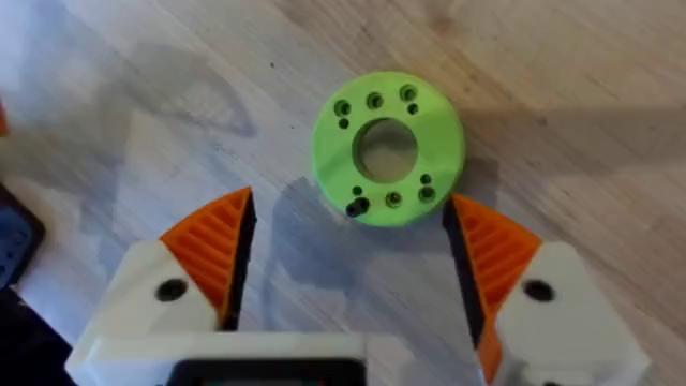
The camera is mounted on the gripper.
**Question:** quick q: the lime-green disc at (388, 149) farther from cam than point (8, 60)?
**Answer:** no

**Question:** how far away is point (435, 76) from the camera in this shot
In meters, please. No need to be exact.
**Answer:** about 0.23 m

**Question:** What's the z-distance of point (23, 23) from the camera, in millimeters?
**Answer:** about 290 mm

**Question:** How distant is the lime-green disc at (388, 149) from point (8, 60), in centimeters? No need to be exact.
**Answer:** about 30 cm

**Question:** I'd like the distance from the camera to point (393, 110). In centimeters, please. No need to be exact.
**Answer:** about 22 cm

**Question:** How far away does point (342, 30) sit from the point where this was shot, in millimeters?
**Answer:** about 239 mm

